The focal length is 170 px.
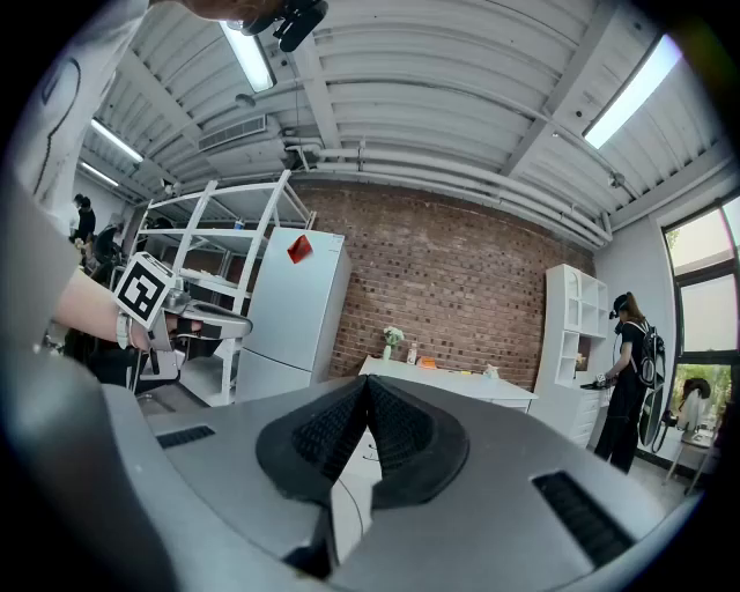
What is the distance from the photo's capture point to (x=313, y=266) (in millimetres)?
1016

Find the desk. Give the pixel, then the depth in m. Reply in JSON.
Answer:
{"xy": [463, 383], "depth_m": 1.040}

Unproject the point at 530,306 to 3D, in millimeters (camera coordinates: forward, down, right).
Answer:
(1444, 148, 1656)

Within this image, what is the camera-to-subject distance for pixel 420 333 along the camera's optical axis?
1.505 meters

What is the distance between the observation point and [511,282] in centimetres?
150.1

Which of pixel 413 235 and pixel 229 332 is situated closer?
pixel 229 332

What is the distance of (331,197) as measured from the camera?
179.8cm

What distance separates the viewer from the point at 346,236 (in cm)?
170.3

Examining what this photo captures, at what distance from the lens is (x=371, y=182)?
1.792m

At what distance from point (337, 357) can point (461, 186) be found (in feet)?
6.891

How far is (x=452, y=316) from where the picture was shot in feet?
4.937

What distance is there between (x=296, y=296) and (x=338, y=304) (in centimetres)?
38.4

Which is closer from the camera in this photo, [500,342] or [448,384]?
[448,384]

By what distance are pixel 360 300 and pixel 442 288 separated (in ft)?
2.514

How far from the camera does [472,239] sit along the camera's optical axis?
160.1cm

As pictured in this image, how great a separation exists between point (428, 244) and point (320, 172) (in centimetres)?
152.0

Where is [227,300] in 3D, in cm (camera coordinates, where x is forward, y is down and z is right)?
(170.3, 8.5, -166.2)
